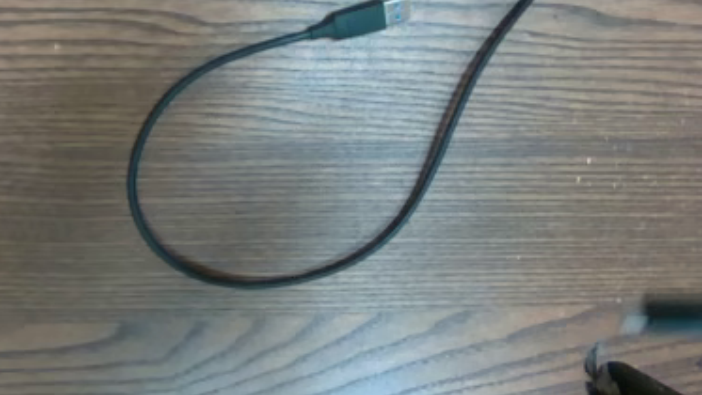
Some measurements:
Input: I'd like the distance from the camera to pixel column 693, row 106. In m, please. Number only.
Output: 0.332
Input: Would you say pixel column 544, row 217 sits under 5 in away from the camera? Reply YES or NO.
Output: NO
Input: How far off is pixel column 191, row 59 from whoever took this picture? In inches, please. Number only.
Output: 11.3
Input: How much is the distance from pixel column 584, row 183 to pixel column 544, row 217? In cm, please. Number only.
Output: 2.7
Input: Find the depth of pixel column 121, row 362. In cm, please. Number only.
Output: 31.1
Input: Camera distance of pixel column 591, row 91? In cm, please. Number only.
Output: 32.1
